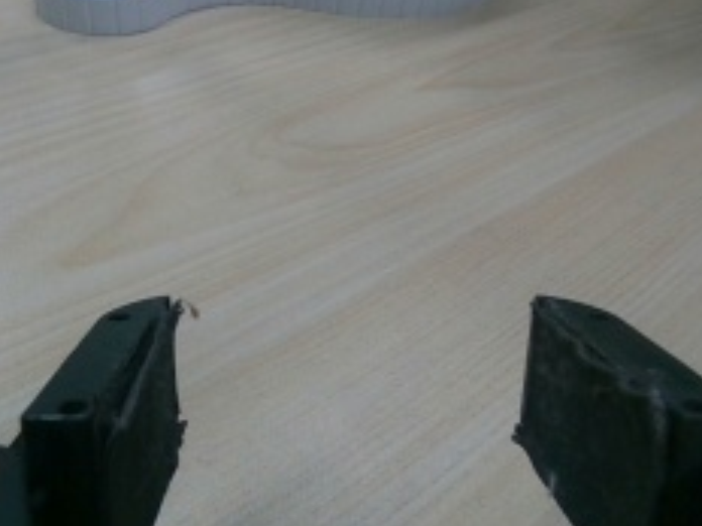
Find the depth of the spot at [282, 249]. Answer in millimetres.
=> The spot at [282, 249] sits about 187 mm away.
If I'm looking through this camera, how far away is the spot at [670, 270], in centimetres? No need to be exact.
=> Maybe 21 cm.
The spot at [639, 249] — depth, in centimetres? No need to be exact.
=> Looks like 21 cm.
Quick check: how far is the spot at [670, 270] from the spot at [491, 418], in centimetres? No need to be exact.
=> Around 9 cm.
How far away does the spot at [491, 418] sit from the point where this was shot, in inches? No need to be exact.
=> About 6 in.
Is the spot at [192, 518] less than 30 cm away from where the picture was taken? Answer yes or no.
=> yes
